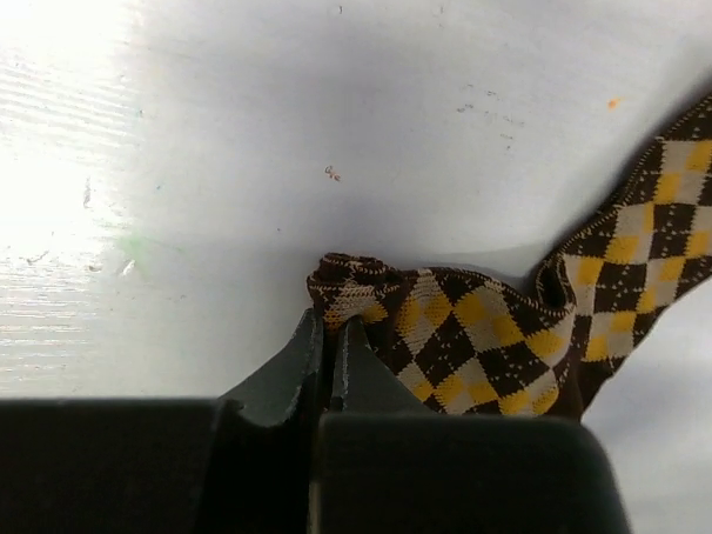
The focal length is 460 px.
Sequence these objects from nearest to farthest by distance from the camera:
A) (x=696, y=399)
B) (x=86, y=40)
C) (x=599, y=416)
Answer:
(x=86, y=40) → (x=599, y=416) → (x=696, y=399)

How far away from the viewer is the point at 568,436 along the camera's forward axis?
3.3cm

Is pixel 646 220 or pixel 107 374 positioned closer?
pixel 107 374

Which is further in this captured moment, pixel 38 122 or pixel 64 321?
pixel 64 321

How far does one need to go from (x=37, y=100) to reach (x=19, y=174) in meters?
0.020

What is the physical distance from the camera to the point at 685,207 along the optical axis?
186mm

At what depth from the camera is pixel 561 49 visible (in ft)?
0.500

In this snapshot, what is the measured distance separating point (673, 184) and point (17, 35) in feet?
0.724

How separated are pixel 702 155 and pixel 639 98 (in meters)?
0.035

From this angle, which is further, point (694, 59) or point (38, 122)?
point (694, 59)

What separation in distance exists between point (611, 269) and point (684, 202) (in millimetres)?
39

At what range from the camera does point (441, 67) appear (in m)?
0.143

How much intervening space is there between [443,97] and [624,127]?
0.078m

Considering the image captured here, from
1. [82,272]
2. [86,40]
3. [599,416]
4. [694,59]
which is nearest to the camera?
[86,40]

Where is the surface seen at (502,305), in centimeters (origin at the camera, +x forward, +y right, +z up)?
(17.6, 5.6, -1.5)

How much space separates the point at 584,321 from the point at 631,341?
1.35 inches

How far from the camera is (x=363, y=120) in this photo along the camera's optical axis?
143 mm

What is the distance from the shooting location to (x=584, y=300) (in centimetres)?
19.4

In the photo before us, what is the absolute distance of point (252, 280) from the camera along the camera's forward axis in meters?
0.154

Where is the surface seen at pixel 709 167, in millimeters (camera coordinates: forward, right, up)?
(179, 139, 39)

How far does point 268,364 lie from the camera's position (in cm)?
9.8

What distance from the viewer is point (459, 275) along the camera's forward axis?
0.169 metres

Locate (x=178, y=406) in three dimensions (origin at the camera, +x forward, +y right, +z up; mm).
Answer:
(34, -13, -10)
